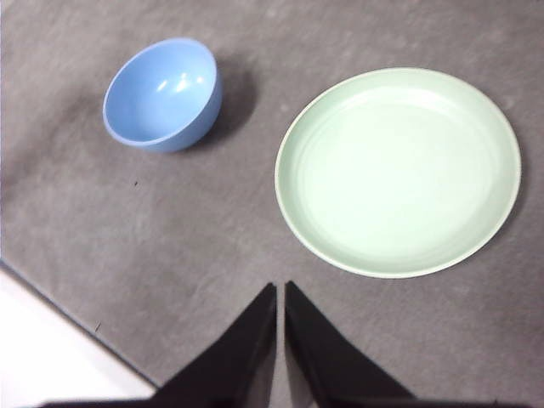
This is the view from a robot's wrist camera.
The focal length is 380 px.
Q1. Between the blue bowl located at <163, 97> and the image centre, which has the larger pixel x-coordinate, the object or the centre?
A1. The centre

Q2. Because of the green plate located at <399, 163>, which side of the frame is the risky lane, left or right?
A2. Right

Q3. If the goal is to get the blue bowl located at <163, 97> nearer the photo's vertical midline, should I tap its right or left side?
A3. Left

